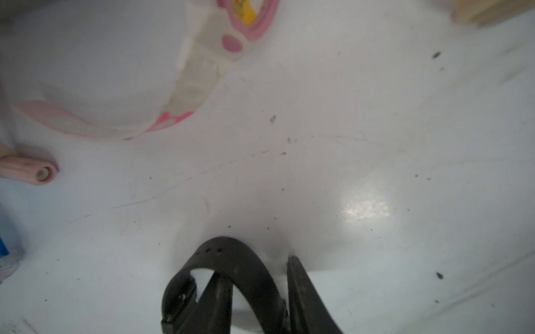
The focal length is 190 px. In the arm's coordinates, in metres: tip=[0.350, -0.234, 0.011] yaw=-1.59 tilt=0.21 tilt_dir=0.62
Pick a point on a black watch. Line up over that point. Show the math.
Black watch: at (231, 260)
Spot straight below the gripper: (265, 269)
Offset right in the picture ≈ -0.014 m
Offset up in the picture ≈ 0.012 m
Picture right, in the arm's axes = (cos(yaw), sin(yaw)) = (cos(-1.59), sin(-1.59)) = (-0.019, -1.000)
Picture up, in the arm's axes = (-sin(yaw), cos(yaw)) = (1.000, -0.019)
Move = offset right × picture right + offset up × picture up = -0.014 × (-0.019, -1.000) + 0.012 × (1.000, -0.019) = (0.012, 0.014) m
Target = tip + move = (0.350, -0.234) + (0.012, 0.014) = (0.362, -0.220) m
Distance to move = √(0.012² + 0.014²) = 0.018 m
Lined up before moving (within 0.02 m)? 0.018 < 0.02, so yes
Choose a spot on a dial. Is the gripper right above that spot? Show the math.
Dial: at (178, 301)
Spot straight below the gripper: (265, 269)
Offset right in the picture ≈ -0.048 m
Offset up in the picture ≈ -0.022 m
Picture right, in the arm's axes = (cos(yaw), sin(yaw)) = (cos(-1.59), sin(-1.59)) = (-0.019, -1.000)
Picture up, in the arm's axes = (-sin(yaw), cos(yaw)) = (1.000, -0.019)
Move = offset right × picture right + offset up × picture up = -0.048 × (-0.019, -1.000) + (-0.022) × (1.000, -0.019) = (-0.021, 0.048) m
Target = tip + move = (0.350, -0.234) + (-0.021, 0.048) = (0.329, -0.186) m
Distance to move = √((-0.021)² + 0.048²) = 0.052 m
Lined up (within 0.02 m)? 0.052 ≥ 0.02, so no
